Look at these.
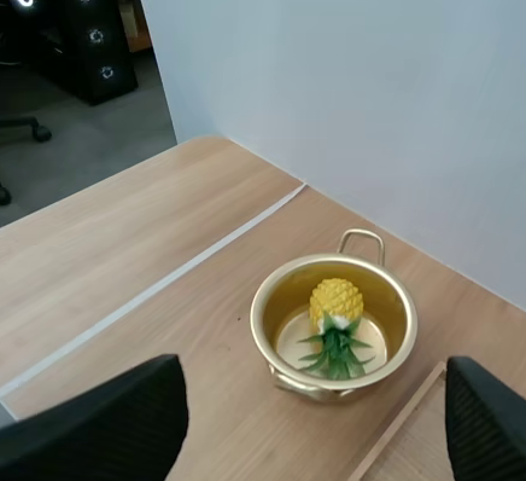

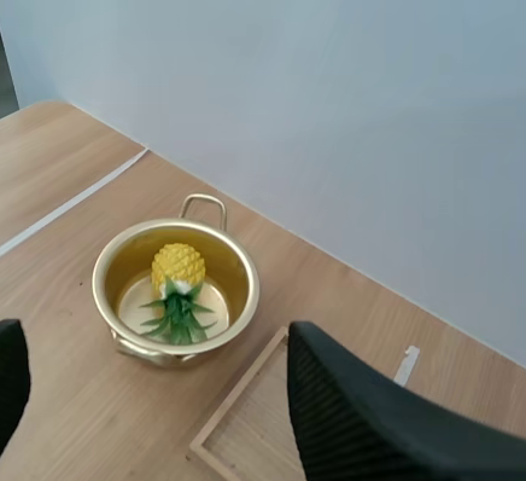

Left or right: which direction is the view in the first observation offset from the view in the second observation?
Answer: left
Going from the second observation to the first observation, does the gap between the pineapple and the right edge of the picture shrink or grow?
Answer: shrink
